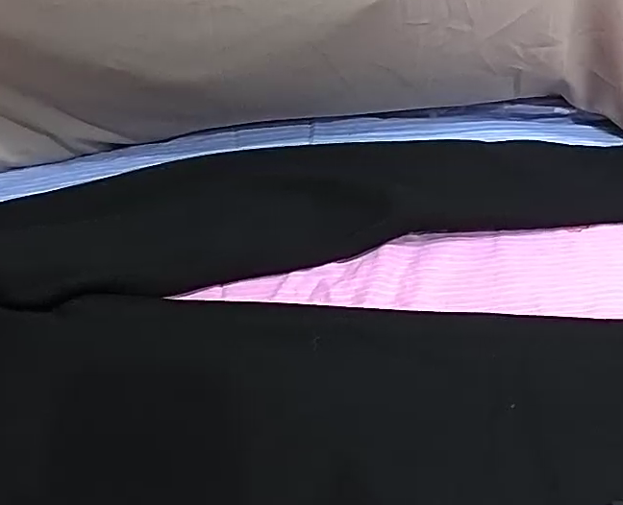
Estimate the distance from the camera to pixel <399, 70>.
Approx. 49.9 cm.
Along the viewing direction, how far away is pixel <121, 423>?
Approx. 27.7 cm.
At what distance from the camera does pixel <232, 24> appear?
Approx. 44.2 cm.
What's the front-to-back distance from pixel <313, 468> to pixel <450, 114>, relative to the camera?
Approx. 32.3 cm.
How far does pixel <284, 366> lie from the point of view of this shot?
Approx. 30.8 cm.
